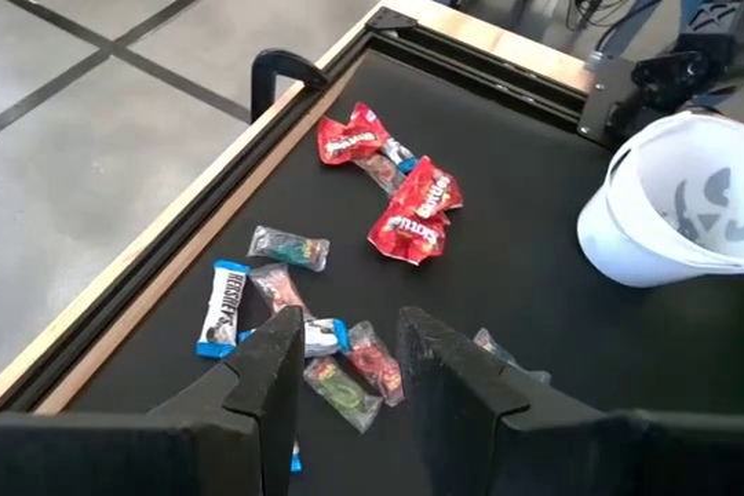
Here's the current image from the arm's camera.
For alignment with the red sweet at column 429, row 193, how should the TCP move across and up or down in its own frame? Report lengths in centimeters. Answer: 11.3 right and 5.0 down
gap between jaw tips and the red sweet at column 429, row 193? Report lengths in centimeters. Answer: 39.9
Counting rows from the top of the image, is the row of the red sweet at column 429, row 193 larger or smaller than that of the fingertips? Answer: smaller
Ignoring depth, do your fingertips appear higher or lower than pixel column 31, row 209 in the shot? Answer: lower
